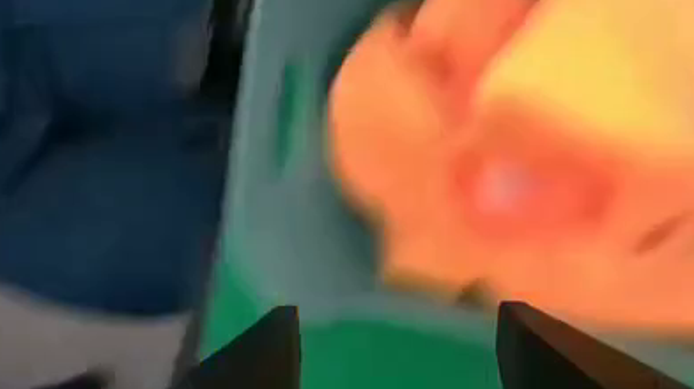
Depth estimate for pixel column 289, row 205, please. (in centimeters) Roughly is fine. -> Approximately 30 cm
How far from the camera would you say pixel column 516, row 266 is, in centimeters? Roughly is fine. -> Approximately 28 cm
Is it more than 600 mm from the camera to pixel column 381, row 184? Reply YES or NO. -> NO
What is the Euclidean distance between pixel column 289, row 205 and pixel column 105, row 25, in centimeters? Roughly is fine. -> Approximately 37 cm
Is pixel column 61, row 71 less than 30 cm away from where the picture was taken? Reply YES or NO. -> NO
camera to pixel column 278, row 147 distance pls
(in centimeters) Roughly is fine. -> Approximately 29 cm
